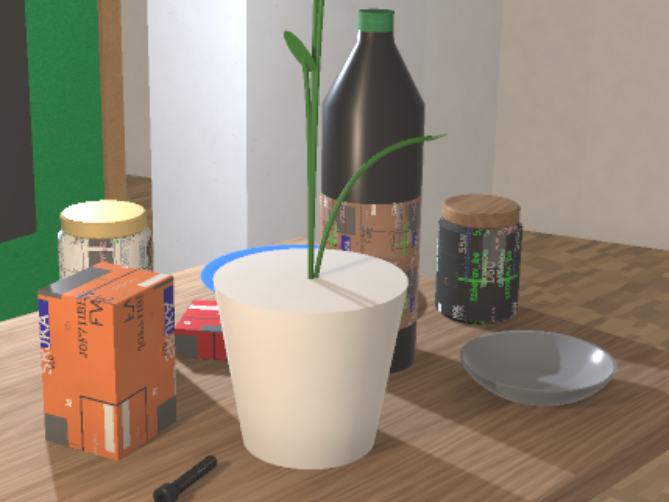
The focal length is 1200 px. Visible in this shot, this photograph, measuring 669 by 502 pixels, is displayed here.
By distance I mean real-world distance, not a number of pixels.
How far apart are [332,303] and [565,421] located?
0.247 m

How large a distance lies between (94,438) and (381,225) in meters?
0.294

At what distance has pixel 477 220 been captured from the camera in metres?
1.139

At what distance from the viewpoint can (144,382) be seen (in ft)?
2.983

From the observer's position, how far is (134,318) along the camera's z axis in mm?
884

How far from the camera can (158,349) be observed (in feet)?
3.016

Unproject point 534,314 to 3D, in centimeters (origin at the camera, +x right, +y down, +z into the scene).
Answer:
(19.9, 6.3, 120.5)

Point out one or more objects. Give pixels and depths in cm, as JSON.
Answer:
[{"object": "box", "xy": [108, 359], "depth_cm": 87.2}, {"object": "bottle", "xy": [393, 184], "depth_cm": 100.4}, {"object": "jar", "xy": [479, 259], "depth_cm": 114.7}, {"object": "bowl", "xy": [537, 367], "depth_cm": 106.5}]

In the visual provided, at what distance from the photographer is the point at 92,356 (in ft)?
2.882

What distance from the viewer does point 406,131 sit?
0.996 meters

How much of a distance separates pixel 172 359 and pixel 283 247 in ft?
1.334

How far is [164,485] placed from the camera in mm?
831

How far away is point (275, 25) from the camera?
204.3 centimetres

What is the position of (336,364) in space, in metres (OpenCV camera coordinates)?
(0.001, 0.080, 0.851)
